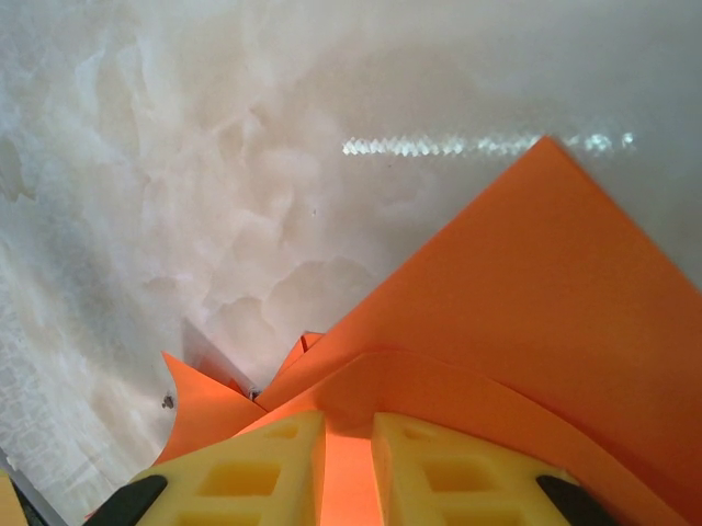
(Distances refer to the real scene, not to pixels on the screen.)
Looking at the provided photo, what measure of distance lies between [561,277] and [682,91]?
26 mm

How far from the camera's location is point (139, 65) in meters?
0.106

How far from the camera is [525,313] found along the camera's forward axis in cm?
6.4

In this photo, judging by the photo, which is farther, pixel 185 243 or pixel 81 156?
pixel 81 156

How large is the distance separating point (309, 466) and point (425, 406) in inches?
0.92

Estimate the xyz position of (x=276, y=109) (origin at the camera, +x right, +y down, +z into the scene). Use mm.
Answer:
(-15, -31, 84)

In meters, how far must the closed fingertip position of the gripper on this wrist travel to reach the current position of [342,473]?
0.012

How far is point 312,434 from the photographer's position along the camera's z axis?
3.04 inches

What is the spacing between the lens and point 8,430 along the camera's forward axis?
1.250 feet

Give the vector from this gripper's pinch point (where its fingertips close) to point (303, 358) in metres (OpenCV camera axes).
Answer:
(-0.011, -0.015, 0.004)

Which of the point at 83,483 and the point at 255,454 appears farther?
the point at 83,483

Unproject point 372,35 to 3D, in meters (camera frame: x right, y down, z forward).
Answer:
(0.003, -0.037, 0.068)

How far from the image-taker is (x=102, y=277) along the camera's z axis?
158 mm

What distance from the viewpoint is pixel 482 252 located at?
0.066 metres

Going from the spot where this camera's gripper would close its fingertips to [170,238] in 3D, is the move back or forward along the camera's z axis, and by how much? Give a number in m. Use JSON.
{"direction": "forward", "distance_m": 0.028}

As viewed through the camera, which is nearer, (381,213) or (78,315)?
(381,213)

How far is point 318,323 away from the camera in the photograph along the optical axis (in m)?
0.094

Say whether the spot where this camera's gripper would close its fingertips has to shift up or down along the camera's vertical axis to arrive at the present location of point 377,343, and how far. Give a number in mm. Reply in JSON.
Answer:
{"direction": "up", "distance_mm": 21}

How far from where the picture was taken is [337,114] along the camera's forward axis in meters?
0.076

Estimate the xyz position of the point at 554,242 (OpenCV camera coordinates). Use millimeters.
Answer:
(28, -3, 59)

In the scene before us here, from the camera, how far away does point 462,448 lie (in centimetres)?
7.2

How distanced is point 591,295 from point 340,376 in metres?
0.048

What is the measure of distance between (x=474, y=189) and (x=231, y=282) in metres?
0.068

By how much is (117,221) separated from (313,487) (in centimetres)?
10.8

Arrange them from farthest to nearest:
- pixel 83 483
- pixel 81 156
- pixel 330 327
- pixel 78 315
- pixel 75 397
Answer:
1. pixel 83 483
2. pixel 75 397
3. pixel 78 315
4. pixel 81 156
5. pixel 330 327

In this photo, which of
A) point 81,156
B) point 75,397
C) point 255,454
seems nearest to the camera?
point 255,454

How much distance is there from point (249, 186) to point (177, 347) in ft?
0.229
